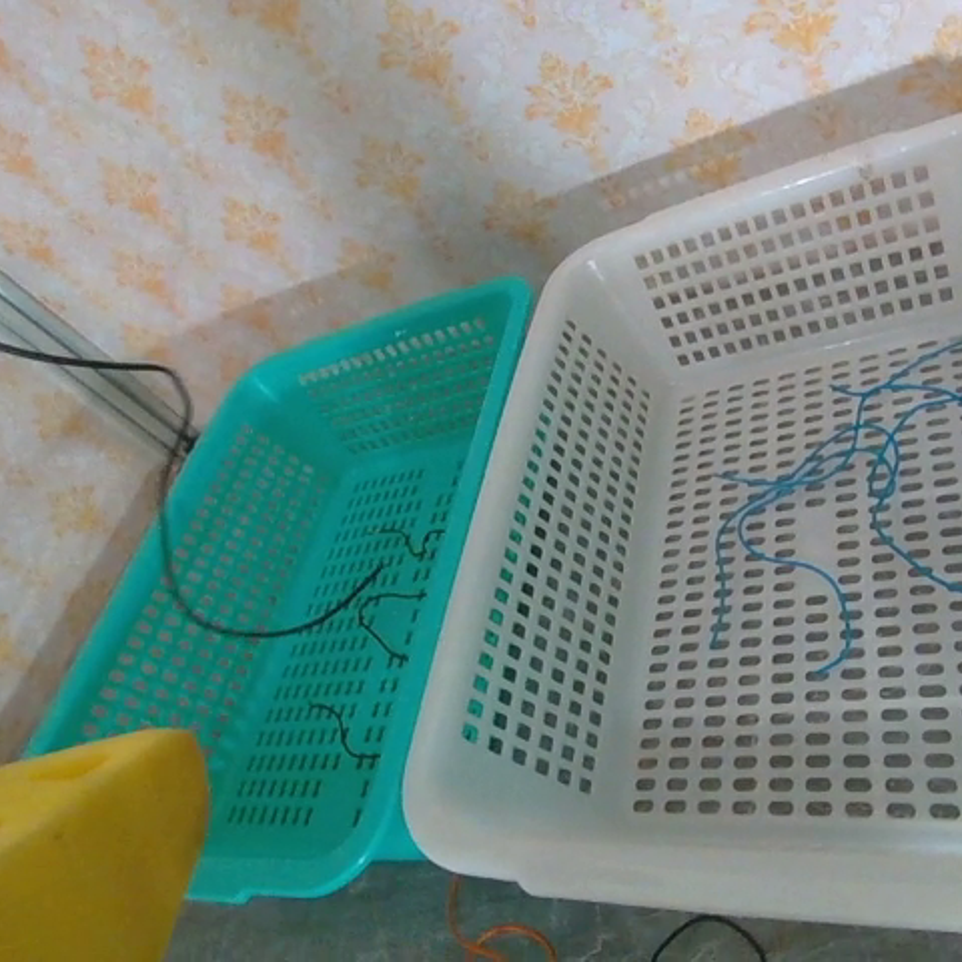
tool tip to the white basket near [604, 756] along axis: 20 cm.
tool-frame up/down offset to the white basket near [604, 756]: 21 cm down.
